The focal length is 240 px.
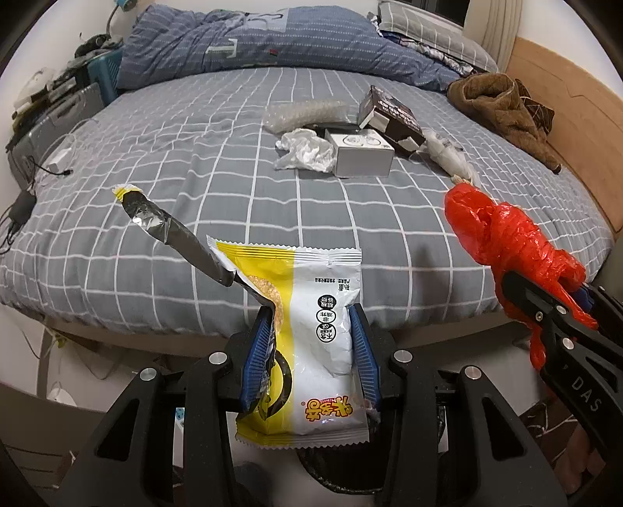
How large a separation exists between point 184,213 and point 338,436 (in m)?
0.224

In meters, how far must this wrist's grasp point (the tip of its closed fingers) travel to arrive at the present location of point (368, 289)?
0.088

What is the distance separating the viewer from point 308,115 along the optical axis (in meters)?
0.308

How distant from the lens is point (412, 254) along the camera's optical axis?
0.687 ft

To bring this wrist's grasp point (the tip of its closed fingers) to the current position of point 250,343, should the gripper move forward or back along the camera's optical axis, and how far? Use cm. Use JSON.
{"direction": "back", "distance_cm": 4.7}

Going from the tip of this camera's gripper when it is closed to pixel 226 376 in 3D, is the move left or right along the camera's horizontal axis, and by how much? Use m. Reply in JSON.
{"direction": "left", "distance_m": 0.027}

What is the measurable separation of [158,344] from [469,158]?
0.655 metres

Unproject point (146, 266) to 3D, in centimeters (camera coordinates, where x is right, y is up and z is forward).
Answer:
(-15.3, -1.0, 18.8)

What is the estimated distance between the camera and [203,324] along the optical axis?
19.7cm

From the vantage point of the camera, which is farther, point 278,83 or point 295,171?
point 278,83

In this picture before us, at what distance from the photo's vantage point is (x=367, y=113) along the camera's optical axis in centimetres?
28.0

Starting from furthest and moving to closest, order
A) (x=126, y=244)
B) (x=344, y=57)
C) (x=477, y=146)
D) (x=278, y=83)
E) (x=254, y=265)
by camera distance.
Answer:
1. (x=344, y=57)
2. (x=278, y=83)
3. (x=477, y=146)
4. (x=126, y=244)
5. (x=254, y=265)

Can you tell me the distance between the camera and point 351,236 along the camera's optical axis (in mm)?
212

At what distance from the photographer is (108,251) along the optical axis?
18.9 cm

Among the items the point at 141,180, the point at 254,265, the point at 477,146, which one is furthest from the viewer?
the point at 477,146

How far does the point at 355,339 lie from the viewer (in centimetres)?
10.2

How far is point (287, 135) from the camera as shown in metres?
0.260

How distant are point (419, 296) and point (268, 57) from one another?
0.951 m

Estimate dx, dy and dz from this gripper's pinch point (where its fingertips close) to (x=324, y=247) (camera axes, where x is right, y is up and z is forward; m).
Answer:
(0.014, 0.043, 0.076)

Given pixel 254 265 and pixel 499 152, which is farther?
pixel 499 152

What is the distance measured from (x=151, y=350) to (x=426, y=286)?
1.508 ft

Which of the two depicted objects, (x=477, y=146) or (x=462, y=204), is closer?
(x=462, y=204)

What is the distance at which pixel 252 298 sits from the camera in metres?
0.190

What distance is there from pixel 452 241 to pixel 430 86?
95.6 cm

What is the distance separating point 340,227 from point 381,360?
0.154m

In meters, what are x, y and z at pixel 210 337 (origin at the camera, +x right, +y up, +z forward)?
(-0.096, -0.079, 0.211)

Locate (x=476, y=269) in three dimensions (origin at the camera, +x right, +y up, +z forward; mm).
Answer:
(180, -14, 211)
